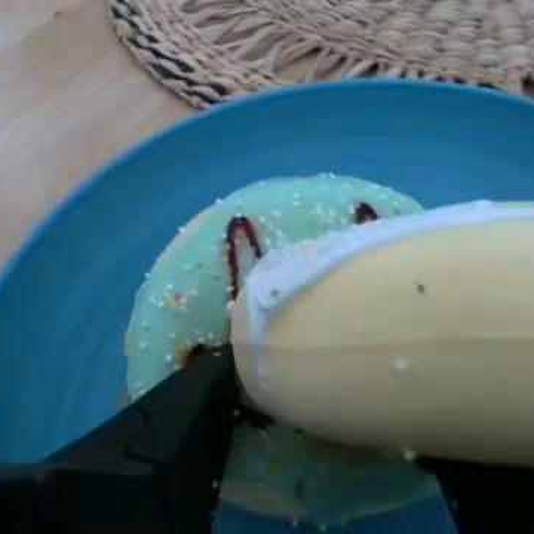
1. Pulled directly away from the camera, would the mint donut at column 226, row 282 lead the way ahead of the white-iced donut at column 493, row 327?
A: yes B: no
A
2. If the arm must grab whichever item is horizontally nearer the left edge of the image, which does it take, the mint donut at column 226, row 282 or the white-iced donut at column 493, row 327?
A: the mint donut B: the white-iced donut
A
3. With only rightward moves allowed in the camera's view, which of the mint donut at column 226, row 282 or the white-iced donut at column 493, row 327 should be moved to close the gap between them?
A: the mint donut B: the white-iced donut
A
